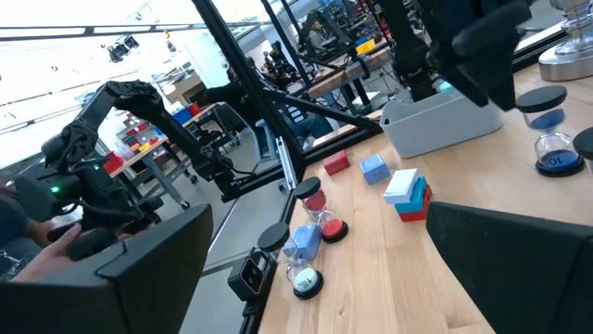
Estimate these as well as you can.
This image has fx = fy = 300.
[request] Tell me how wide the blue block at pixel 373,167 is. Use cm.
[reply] I'd estimate 4.2 centimeters.
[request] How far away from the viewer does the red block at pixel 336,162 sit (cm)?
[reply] Estimated at 69.4 centimeters.
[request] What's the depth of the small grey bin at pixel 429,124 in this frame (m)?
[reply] About 0.525 meters.
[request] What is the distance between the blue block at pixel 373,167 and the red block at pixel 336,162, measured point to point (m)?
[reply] About 0.140 meters apart.
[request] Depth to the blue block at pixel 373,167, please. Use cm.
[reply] Approximately 56.4 centimeters.
